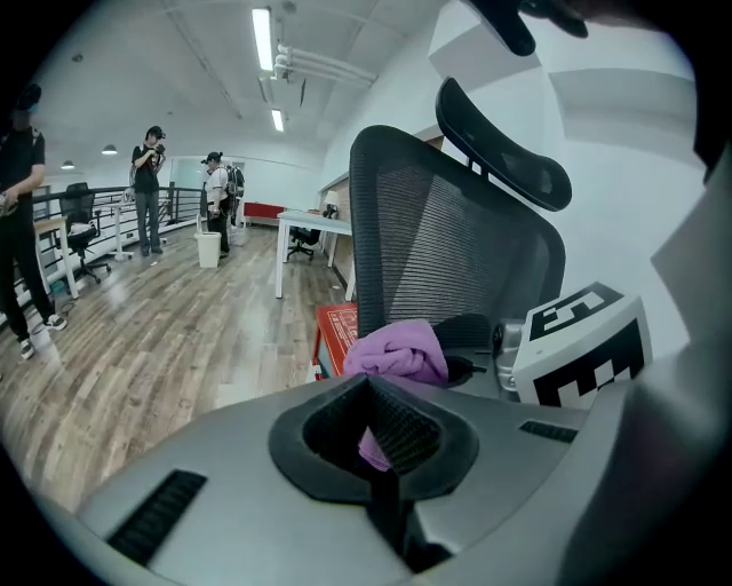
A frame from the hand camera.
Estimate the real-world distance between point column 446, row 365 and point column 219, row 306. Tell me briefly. Best guess: 167.4 centimetres.
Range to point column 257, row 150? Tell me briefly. Approximately 330.1 centimetres.
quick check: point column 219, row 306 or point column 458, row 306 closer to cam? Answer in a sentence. Point column 458, row 306 sits closer.
